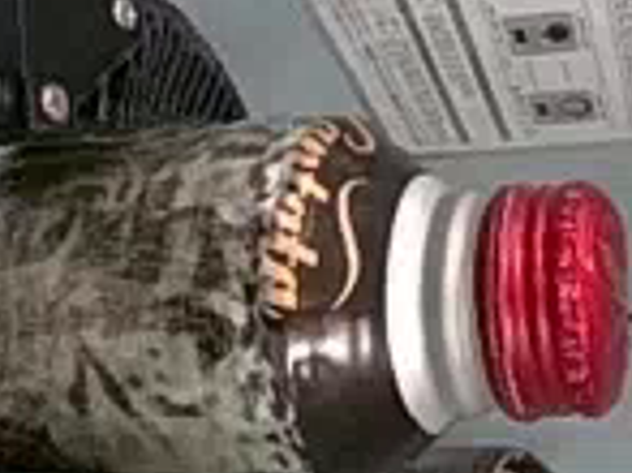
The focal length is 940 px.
If I'm looking through this camera, how far away is the spot at pixel <139, 449>? (in cm) Roughly is fine.
14
I'm trying to figure out if the spot at pixel <277, 406> or the spot at pixel <66, 105> is closer to the camera. Which?
spot at pixel <277, 406>
which one closer to camera, the spot at pixel <212, 238> or the spot at pixel <483, 27>?
spot at pixel <212, 238>
What's the depth to the spot at pixel <539, 367>? (in cm) Roughly is fine.
13
How much distance lies between the spot at pixel <66, 105> and the spot at pixel <483, 27>, point to point? (in cm) Roughly is fine.
15
The spot at pixel <161, 36> — depth? (in cm) Roughly is fine.
16
what is distance between the spot at pixel <212, 238> and the spot at pixel <539, 367>
(in cm) Roughly is fine.
5
